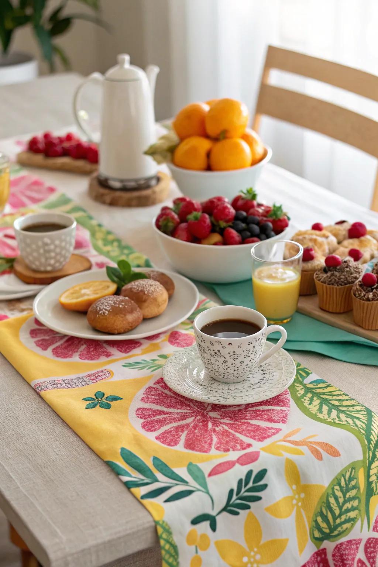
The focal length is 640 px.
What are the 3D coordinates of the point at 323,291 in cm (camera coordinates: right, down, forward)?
(21, 1, 100)

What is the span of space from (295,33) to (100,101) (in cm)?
100

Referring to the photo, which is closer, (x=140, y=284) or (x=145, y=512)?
(x=145, y=512)

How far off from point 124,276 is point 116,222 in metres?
0.37

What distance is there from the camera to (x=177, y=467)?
0.69 m

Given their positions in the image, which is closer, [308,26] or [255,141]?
[255,141]

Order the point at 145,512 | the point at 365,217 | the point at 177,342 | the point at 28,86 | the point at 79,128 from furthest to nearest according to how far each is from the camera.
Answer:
the point at 28,86 → the point at 79,128 → the point at 365,217 → the point at 177,342 → the point at 145,512

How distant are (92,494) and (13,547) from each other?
1.15 meters

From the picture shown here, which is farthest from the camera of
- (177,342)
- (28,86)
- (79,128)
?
(28,86)

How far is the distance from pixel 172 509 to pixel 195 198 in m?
0.85

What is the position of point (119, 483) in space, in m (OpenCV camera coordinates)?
(-0.07, 0.21, 0.68)

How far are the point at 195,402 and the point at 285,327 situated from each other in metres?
0.24

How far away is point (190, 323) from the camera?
3.29 ft

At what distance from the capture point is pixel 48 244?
1102mm

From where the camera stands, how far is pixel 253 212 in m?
1.13

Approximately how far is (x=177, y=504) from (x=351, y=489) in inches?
8.6

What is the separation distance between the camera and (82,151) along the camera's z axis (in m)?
1.65

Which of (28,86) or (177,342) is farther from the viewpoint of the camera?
(28,86)

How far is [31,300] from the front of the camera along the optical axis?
1.09 meters

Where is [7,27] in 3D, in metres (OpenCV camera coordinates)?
(-0.96, -1.35, 3.41)

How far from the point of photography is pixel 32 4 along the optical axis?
342cm

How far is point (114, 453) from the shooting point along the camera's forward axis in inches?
28.3

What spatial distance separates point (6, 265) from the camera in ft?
3.83
